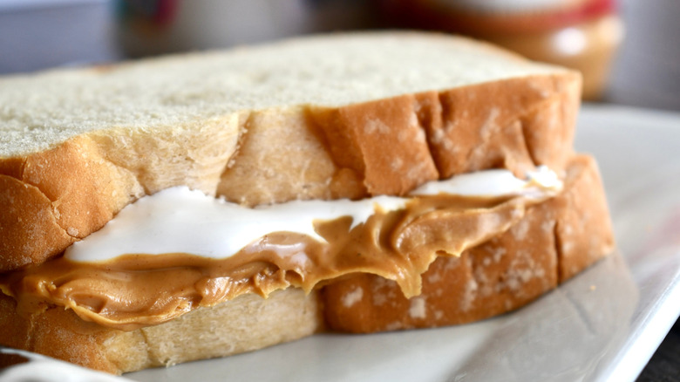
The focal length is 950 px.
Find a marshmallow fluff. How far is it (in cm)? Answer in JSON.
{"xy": [249, 226], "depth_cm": 18.0}
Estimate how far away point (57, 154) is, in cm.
17.0
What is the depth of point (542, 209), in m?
0.200
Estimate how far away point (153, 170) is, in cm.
18.0
